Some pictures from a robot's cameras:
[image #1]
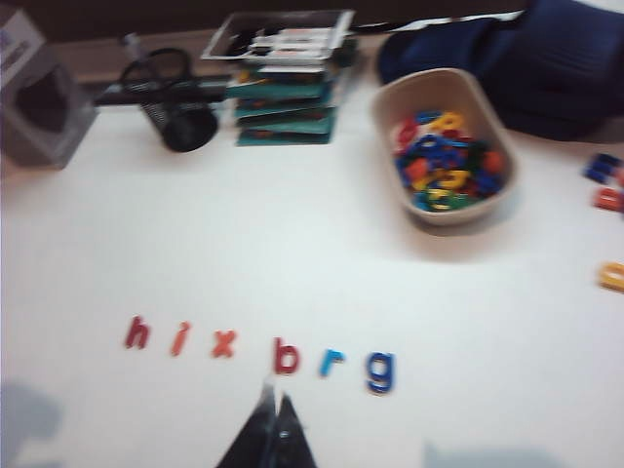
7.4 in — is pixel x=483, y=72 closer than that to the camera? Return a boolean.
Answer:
false
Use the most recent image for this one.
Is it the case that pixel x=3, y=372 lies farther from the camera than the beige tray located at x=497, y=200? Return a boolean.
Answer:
true
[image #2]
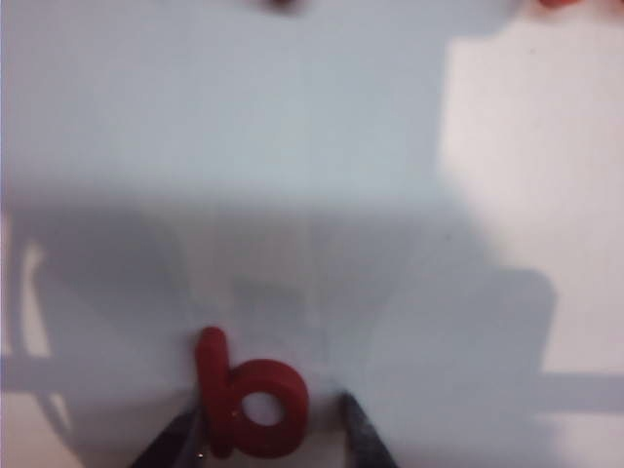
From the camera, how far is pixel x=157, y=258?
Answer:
3.4 in
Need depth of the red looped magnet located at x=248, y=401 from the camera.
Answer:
3.7 in
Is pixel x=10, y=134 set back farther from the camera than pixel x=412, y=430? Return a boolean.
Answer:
false
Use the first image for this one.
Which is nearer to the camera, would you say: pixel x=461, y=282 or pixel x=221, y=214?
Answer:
pixel x=461, y=282
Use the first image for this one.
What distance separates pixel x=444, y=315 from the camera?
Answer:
15.4 in
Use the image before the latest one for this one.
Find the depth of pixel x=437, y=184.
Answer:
17.7 in
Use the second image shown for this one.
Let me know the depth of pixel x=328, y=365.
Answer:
3.7 in
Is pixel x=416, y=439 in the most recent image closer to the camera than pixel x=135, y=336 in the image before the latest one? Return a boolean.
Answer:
true
